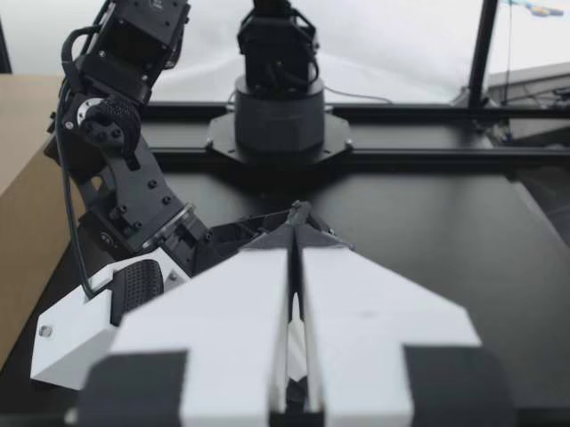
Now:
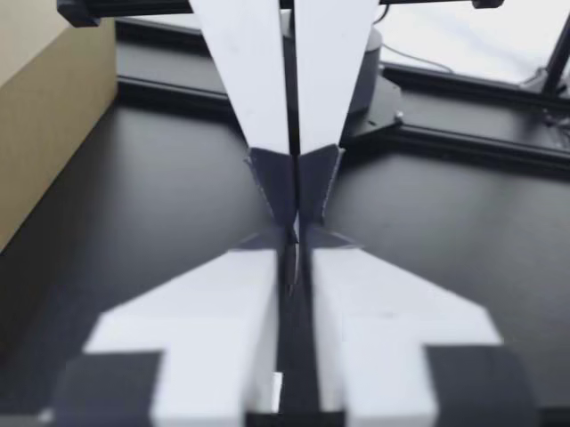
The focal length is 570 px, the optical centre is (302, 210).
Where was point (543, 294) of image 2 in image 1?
[489, 260]
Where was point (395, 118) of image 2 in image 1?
[346, 145]
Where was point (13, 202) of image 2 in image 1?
[44, 256]
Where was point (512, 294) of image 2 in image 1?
[464, 265]
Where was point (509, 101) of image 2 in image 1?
[443, 118]
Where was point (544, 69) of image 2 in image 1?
[467, 87]
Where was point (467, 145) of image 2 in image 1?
[411, 158]
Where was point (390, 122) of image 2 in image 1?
[342, 148]
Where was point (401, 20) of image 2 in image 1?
[341, 67]
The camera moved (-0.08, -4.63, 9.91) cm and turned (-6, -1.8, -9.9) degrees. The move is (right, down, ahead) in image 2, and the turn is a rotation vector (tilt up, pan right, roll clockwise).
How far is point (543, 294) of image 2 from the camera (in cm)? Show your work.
In image 1: (489, 260)
Lens distortion: small
Without the rotation = (489, 260) rotated by (6, 1.8, 9.9) degrees = (501, 234)
Disparity in y = 234 − 294 = -60 px
Pixels from centre = 234 − 210 = 24 px
Depth = (focal length × move down − pixels from centre × move ahead) / disparity = (570 × (-4.63) − 24 × 9.91) / (-60) = (-2639.1 − 237.84) / (-60) = -2876.94 / (-60) = 47.9 cm
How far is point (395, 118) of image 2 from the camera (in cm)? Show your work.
In image 1: (346, 145)
Lens distortion: small
Without the rotation = (346, 145) rotated by (6, 1.8, 9.9) degrees = (381, 94)
Disparity in y = 94 − 118 = -24 px
Pixels from centre = 94 − 210 = -116 px
Depth = (focal length × move down − pixels from centre × move ahead) / disparity = (570 × (-4.63) − (-116) × 9.91) / (-24) = (-2639.1 − (-1149.56)) / (-24) = -1489.54 / (-24) = 62.1 cm
